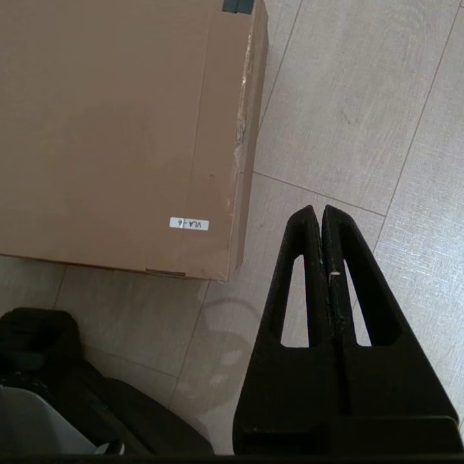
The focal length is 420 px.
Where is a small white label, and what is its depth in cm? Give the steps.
Location: (188, 223)
Opposite edges: (169, 222), (209, 225)
Apparent size = sqrt((209 - 169)**2 + (225 - 222)**2) = 40 px
Physical size ~ 4.3 cm
Distance = focal length * physical size / apparent size = 420 * 4.3 / 40 = 45.1 cm
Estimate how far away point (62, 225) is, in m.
0.450
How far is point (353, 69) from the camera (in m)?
0.614
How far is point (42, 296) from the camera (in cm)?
63.7
